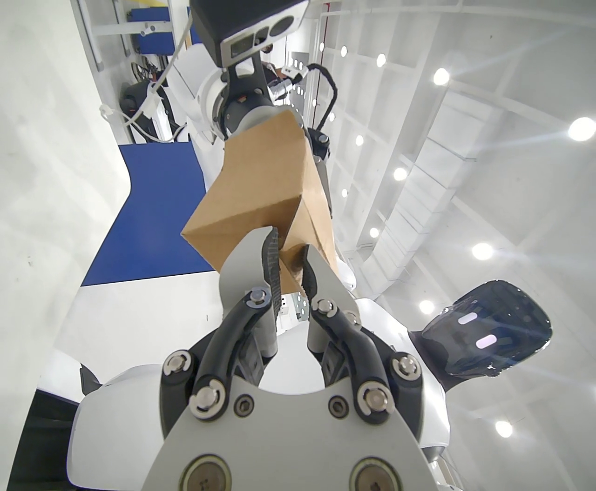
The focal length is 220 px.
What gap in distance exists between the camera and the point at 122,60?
191.6 centimetres

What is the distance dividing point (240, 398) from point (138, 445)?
41.9 cm

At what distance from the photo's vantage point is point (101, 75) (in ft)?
5.226

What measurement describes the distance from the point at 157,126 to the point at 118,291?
4.908ft

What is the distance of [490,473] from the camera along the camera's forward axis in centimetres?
337.9

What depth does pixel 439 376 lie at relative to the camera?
1.463ft

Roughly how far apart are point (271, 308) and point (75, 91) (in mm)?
551

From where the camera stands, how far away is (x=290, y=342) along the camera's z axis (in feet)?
1.367

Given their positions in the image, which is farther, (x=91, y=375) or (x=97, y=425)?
(x=91, y=375)

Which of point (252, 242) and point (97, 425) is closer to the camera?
point (252, 242)

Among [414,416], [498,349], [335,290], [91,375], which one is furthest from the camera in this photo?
[91,375]

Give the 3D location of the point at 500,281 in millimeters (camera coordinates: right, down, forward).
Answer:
(418, 59, 421)

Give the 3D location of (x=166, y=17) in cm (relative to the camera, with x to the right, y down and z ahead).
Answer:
(-119.2, -225.5, 194.3)

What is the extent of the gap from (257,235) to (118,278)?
1.316 meters

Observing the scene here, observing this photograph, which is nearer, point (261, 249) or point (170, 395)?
point (170, 395)

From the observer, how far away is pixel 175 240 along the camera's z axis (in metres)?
1.073

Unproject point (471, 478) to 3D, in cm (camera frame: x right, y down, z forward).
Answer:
(345.6, 431.8, 365.0)

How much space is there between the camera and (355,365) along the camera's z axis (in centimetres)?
6.5

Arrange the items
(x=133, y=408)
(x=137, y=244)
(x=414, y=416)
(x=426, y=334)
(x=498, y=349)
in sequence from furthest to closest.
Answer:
(x=137, y=244)
(x=426, y=334)
(x=498, y=349)
(x=133, y=408)
(x=414, y=416)

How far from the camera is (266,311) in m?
0.082

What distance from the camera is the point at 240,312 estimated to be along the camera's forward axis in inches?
3.13

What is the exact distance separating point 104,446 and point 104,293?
1.586 meters
